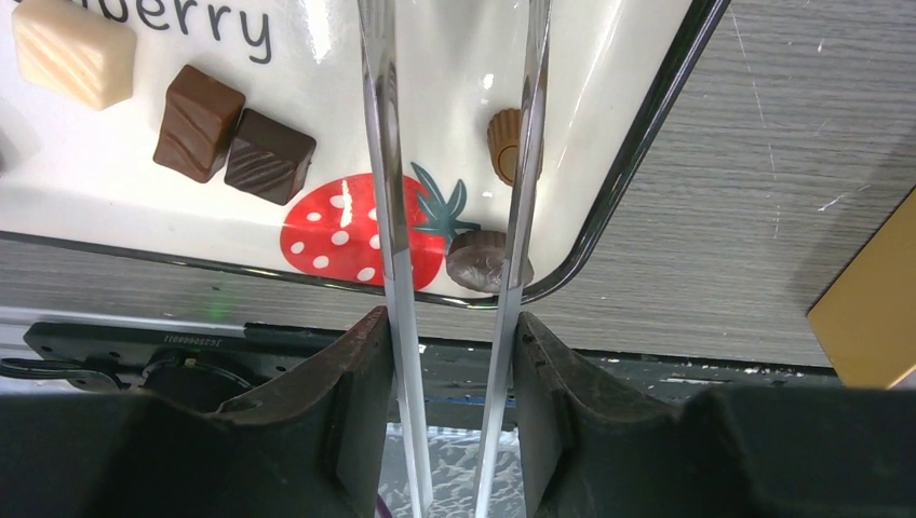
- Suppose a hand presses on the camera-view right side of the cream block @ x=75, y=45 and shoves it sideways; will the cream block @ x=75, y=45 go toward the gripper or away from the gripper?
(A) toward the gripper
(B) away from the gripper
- (B) away from the gripper
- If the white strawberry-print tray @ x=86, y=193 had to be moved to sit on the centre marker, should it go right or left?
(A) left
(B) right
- (B) right
